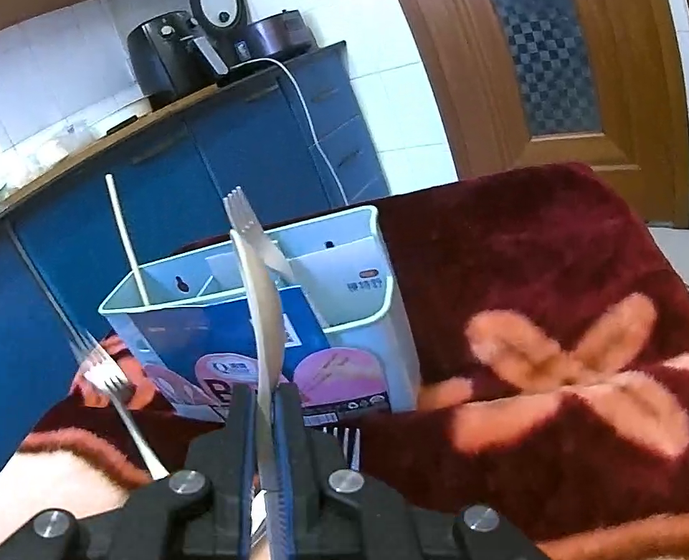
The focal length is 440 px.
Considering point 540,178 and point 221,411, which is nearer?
point 221,411

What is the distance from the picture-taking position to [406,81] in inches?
55.50

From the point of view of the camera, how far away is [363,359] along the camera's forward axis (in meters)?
0.24

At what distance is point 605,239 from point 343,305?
0.745ft

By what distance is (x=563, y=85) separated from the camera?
115.4 centimetres

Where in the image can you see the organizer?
[374,247]

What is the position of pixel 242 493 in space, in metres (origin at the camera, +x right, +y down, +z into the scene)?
(-0.018, 0.042, 0.077)

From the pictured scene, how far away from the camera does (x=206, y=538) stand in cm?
6.6

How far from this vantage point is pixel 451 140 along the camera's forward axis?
144.3 cm

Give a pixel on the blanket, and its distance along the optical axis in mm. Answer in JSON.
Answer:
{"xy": [618, 290], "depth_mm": 272}

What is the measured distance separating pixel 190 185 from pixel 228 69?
46.6 cm

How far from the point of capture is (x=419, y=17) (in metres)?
1.22

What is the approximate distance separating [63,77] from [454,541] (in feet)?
4.93

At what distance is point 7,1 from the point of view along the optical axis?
0.73 m

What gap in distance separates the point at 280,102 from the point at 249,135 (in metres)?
0.17

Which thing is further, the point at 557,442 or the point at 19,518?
the point at 19,518

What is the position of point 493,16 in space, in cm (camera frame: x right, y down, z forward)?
(49.3, -78.6, 111.8)

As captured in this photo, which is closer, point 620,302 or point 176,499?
point 176,499

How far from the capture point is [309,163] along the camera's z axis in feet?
4.22
